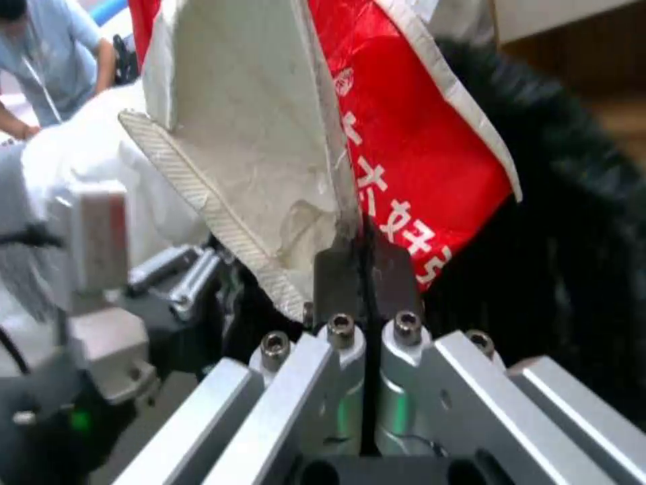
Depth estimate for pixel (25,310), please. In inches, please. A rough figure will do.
20 in
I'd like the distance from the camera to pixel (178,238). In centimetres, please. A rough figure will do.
60 cm
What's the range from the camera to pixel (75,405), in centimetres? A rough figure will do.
16 cm
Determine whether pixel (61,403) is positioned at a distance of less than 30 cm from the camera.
Yep
